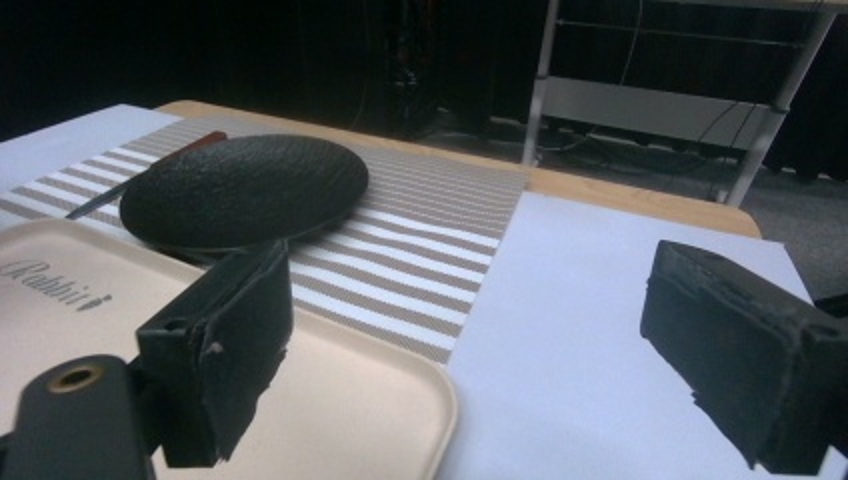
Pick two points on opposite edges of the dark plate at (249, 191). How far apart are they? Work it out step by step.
Physical span ≈ 20.5 cm
Opposite edges: (120, 215), (366, 168)
Span in the image = √((366 − 120)² + (215 − 168)²) = 250 px
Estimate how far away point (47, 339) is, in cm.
26.6
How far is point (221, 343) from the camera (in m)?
0.067
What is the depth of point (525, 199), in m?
0.420
